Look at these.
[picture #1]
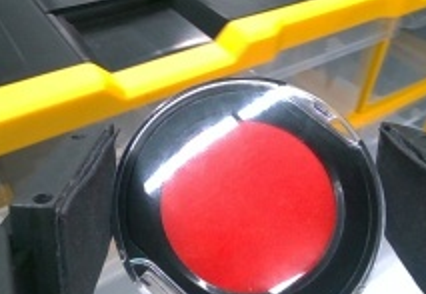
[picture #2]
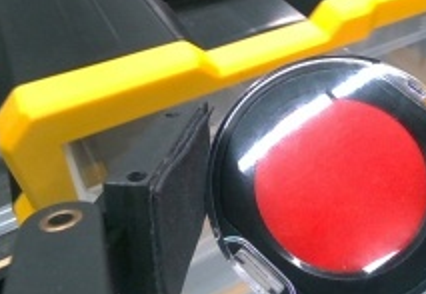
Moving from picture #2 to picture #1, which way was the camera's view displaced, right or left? right
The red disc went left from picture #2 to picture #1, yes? yes
